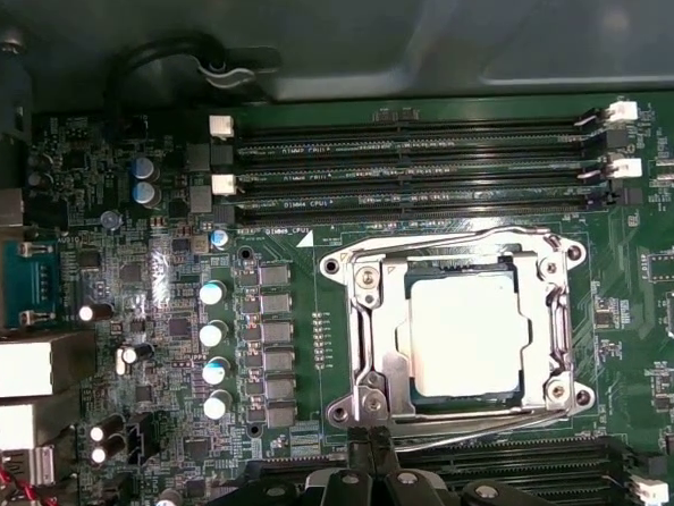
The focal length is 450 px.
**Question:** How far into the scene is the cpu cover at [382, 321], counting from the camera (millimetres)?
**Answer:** 164 millimetres

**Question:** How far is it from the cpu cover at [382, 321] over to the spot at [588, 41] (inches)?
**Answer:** 4.4 inches

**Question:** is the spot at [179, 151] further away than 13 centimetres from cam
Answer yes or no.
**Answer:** yes

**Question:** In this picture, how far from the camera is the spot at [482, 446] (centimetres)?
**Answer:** 17.0 centimetres

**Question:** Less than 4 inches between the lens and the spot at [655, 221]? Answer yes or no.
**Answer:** no

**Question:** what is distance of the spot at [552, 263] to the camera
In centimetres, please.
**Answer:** 16.9 centimetres

